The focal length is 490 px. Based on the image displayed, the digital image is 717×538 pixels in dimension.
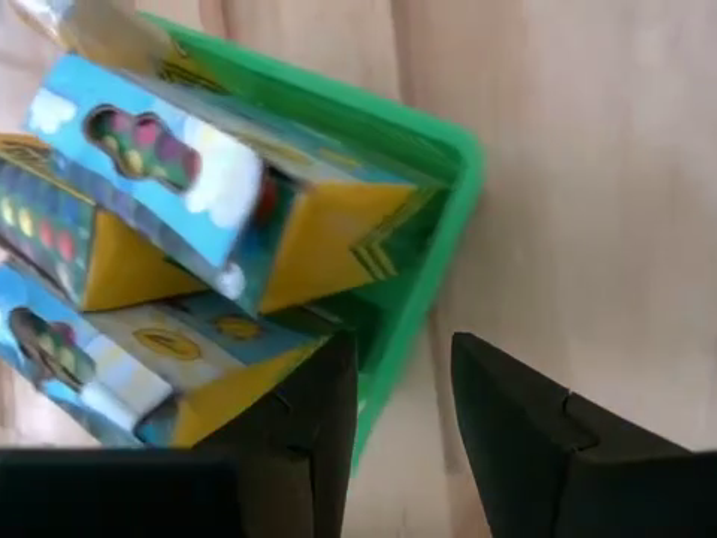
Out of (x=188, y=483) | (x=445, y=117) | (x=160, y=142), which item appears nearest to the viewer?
(x=188, y=483)

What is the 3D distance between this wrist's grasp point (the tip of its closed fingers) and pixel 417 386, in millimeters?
79

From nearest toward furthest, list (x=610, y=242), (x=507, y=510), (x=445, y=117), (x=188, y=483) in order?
1. (x=188, y=483)
2. (x=507, y=510)
3. (x=610, y=242)
4. (x=445, y=117)

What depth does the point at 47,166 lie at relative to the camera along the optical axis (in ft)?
0.424

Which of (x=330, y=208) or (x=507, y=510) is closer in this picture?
(x=507, y=510)

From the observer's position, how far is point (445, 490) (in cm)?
18.1

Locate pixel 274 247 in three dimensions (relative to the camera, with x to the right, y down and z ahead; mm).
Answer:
(-17, -4, 99)

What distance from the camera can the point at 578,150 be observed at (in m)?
0.148

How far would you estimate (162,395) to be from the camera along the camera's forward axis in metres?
0.112

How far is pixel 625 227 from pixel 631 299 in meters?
0.022

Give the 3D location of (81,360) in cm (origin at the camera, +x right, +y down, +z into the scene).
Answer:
(-6.9, 2.3, 12.0)

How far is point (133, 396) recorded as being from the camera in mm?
113

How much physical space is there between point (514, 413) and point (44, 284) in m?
0.125

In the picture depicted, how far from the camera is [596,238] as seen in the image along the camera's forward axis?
5.82 inches

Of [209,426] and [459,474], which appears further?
[459,474]

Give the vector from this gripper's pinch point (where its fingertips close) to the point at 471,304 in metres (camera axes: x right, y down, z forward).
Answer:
(0.029, -0.008, 0.060)

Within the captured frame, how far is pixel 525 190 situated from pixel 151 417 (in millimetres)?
127

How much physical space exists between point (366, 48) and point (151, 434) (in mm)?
148

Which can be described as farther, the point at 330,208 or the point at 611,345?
the point at 611,345

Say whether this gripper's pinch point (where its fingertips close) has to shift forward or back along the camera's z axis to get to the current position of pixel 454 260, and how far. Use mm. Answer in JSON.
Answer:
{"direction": "forward", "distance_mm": 62}

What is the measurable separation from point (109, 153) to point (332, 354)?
0.066 meters

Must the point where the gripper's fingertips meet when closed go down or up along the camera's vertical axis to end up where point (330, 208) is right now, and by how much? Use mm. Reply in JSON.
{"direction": "up", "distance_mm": 33}

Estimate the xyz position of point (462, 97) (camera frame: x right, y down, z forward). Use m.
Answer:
(0.035, -0.058, 0.165)

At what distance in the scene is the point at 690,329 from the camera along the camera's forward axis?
13.7 centimetres

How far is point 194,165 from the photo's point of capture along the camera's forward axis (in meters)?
0.096

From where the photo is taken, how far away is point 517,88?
0.510ft
